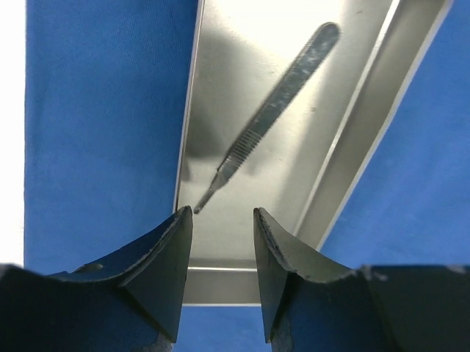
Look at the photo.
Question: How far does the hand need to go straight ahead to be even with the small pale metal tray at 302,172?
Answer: The along-axis distance from the fingertips to the small pale metal tray at 302,172 works out to 3.1 cm.

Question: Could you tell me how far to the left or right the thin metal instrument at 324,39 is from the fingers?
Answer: The sideways correction needed to align the end effector with the thin metal instrument at 324,39 is 4.4 cm right.

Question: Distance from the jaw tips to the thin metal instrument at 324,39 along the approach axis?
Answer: In the gripper's forward direction, the gap from the tips to the thin metal instrument at 324,39 measures 4.8 cm.

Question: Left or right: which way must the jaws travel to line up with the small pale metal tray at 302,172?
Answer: From the hand's current position, the small pale metal tray at 302,172 is to the right.

